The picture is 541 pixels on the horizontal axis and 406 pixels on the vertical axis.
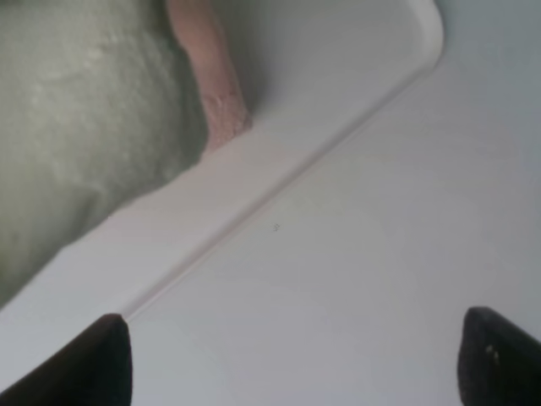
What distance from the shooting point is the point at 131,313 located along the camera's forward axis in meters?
0.303

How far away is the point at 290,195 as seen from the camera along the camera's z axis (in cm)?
32.8

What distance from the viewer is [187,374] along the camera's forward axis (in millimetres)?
311

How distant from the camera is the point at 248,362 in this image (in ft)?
1.052

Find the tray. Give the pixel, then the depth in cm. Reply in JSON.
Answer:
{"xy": [254, 194], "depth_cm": 32.2}

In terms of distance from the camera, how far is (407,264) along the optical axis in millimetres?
349

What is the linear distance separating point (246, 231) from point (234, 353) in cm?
7.5

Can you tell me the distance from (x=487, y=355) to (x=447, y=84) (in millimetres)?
293

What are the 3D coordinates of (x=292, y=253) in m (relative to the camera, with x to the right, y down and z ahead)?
(0.015, 0.033, 0.328)

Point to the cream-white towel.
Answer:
(77, 119)

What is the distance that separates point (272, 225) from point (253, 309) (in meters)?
0.054

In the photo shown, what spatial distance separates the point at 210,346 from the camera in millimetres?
315

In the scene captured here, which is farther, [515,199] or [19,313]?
[515,199]

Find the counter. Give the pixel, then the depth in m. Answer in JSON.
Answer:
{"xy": [380, 254], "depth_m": 0.344}

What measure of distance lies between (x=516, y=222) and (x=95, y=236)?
285 millimetres

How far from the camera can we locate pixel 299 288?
329mm

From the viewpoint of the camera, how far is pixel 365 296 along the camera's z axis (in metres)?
0.342

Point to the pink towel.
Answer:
(211, 84)

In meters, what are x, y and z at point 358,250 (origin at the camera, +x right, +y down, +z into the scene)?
(0.059, 0.032, 0.340)
